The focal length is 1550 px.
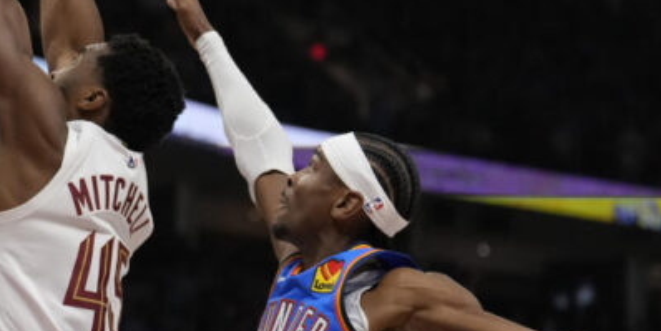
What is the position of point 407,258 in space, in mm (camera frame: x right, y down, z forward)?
(173, 209, 3510)

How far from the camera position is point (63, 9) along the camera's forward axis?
3.93 meters

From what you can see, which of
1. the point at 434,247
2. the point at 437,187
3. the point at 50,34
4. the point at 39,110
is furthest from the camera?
the point at 434,247

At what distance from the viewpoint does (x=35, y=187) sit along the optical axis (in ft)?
10.7

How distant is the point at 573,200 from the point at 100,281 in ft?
50.2

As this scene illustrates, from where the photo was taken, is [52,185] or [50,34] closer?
[52,185]

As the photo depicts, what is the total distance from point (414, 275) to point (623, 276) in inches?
725

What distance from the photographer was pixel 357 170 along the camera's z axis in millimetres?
3662

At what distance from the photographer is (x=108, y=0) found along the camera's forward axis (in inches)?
586

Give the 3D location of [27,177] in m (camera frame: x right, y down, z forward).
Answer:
(-0.64, 0.02, 3.25)

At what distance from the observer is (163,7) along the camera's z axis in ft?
55.6

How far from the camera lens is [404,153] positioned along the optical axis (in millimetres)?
3783

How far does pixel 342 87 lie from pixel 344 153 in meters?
14.3

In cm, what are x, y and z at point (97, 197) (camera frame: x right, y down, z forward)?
(-51, 7, 335)

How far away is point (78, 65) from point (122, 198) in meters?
0.33

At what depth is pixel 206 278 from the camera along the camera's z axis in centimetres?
1609

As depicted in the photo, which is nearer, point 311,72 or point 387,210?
point 387,210

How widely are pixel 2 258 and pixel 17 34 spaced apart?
0.48m

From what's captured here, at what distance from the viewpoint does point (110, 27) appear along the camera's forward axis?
46.7ft

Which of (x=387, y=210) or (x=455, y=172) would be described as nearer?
(x=387, y=210)

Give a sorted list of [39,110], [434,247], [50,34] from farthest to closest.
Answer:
[434,247] > [50,34] > [39,110]

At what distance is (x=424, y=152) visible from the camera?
53.0 feet

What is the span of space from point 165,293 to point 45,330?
12142mm
